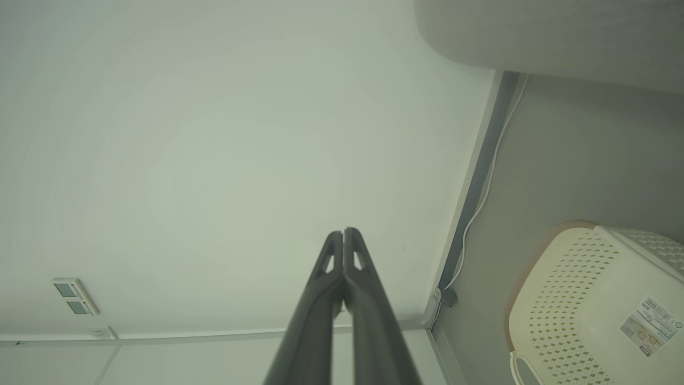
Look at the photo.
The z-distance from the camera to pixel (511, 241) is 0.694 metres.
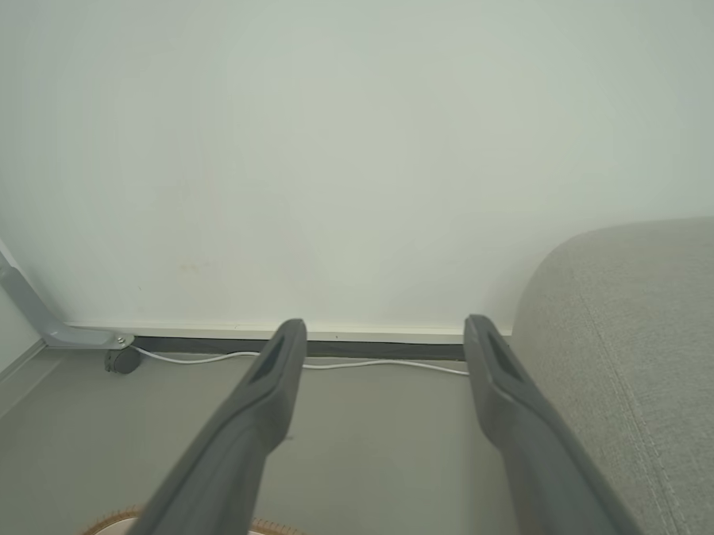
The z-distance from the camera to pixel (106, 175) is 0.668 metres.
